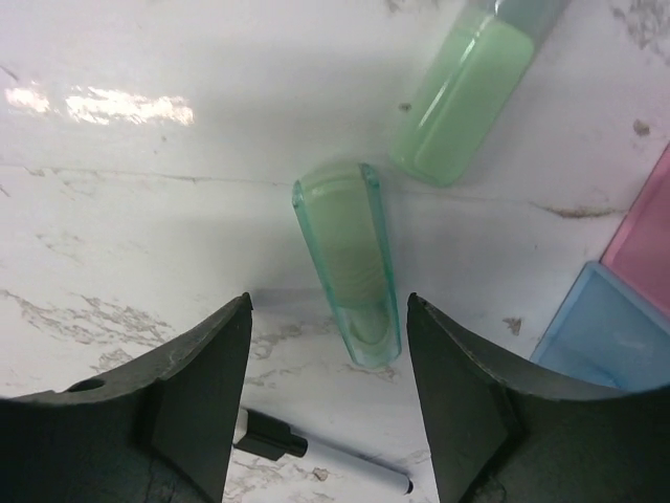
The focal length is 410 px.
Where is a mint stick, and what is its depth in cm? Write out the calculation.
Location: (352, 263)
Opposite edges: (317, 271), (391, 260)
Size in pixels = √((391 - 317)² + (271 - 260)²) = 75 px
Physical size ≈ 2.6 cm
Depth = focal length × physical size / size in pixels = 410 × 2.6 / 75 = 14.2 cm
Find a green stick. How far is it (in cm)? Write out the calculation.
Location: (466, 99)
Opposite edges: (436, 55), (507, 99)
Size in pixels = √((507 - 436)² + (99 - 55)²) = 84 px
Physical size ≈ 2.3 cm
Depth = focal length × physical size / size in pixels = 410 × 2.3 / 84 = 11.2 cm
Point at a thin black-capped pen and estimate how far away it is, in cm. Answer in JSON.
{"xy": [314, 456], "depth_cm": 19.6}
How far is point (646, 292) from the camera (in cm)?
13.7
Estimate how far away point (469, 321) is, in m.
0.169
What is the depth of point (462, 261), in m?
0.153
